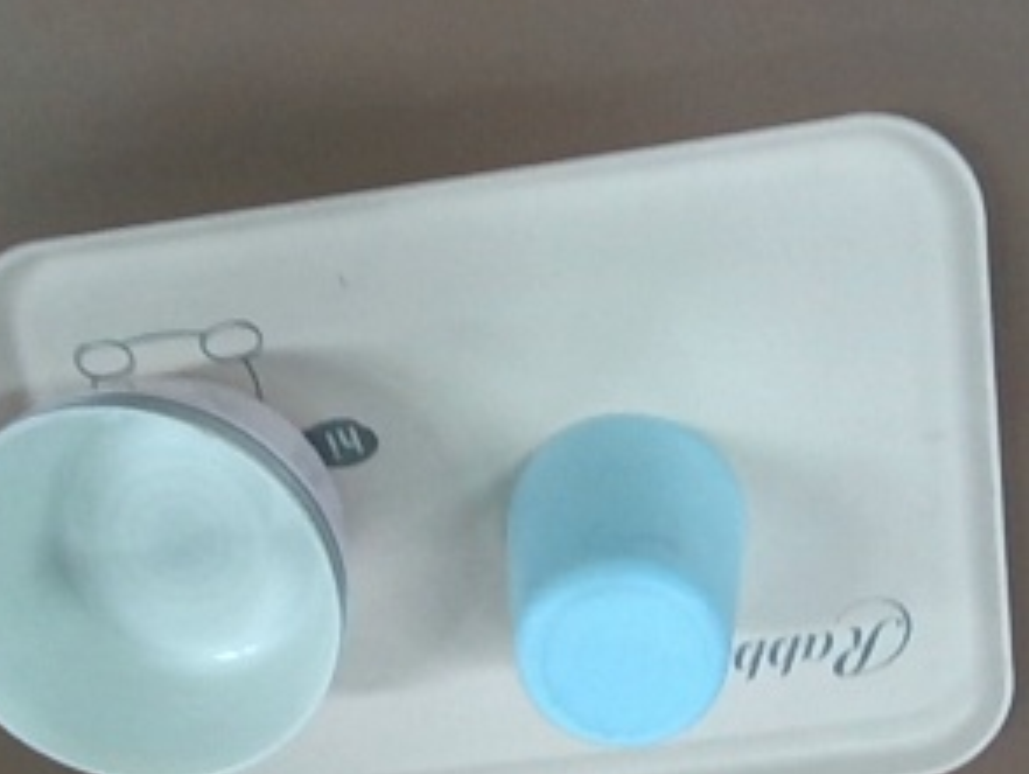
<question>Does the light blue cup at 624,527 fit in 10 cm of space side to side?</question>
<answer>yes</answer>
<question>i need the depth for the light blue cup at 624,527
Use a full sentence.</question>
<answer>Looking through the camera, the light blue cup at 624,527 is about 35.9 cm away.</answer>
